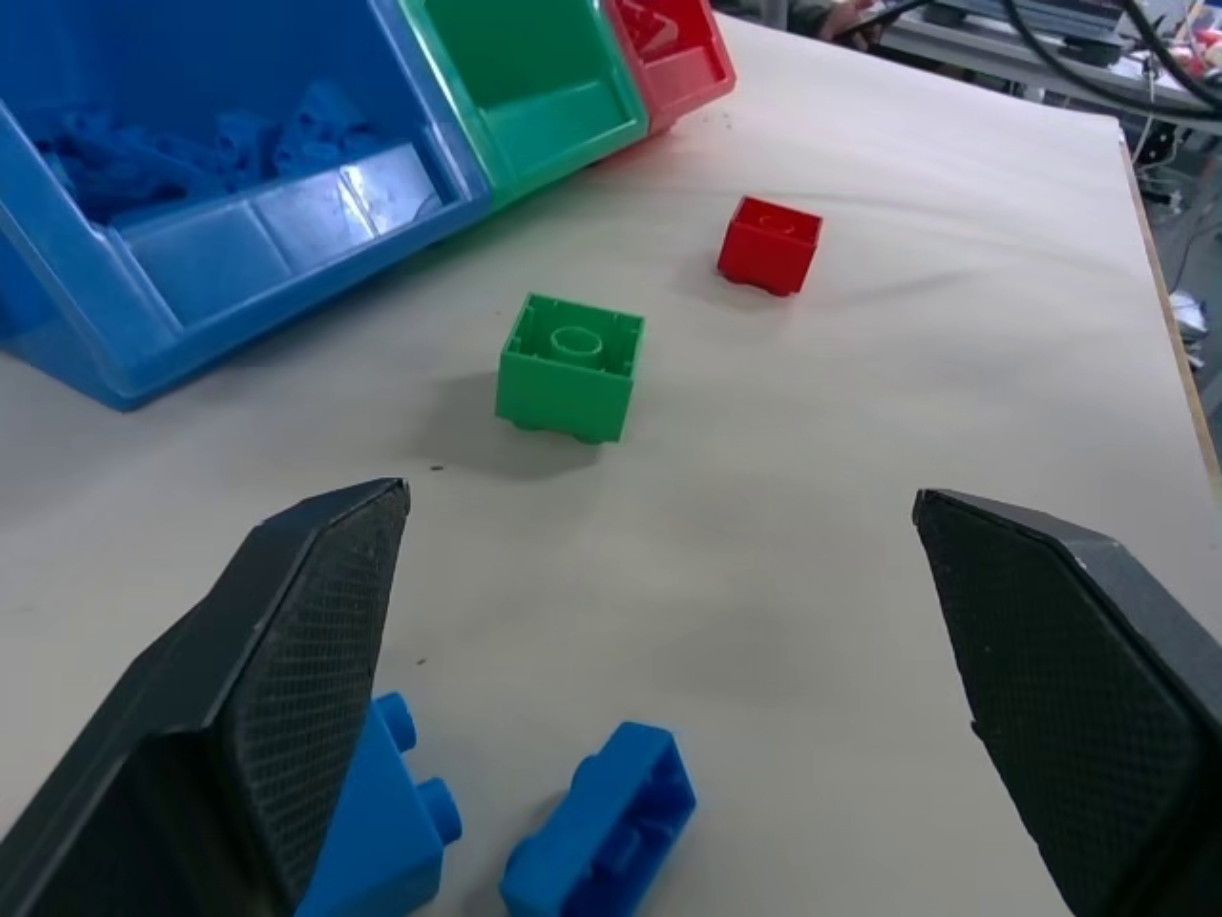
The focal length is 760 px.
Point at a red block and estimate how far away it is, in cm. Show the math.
Location: (770, 243)
Endpoints: (728, 234), (810, 260)
Span in pixels = sqrt((810 - 728)**2 + (260 - 234)**2) = 86 px
True span ~ 3.1 cm
Distance from the camera = focal length * true span / span in pixels = 760 * 3.1 / 86 = 27.4 cm
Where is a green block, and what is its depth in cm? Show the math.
Location: (566, 377)
Endpoints: (501, 355), (632, 383)
Span in pixels = sqrt((632 - 501)**2 + (383 - 355)**2) = 134 px
True span ~ 3.2 cm
Distance from the camera = focal length * true span / span in pixels = 760 * 3.2 / 134 = 18.1 cm
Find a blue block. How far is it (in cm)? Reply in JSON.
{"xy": [592, 864], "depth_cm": 10.7}
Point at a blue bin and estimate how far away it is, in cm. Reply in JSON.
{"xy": [121, 300], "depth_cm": 14.9}
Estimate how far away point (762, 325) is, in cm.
26.2
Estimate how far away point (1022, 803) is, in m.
0.078
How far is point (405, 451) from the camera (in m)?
0.183
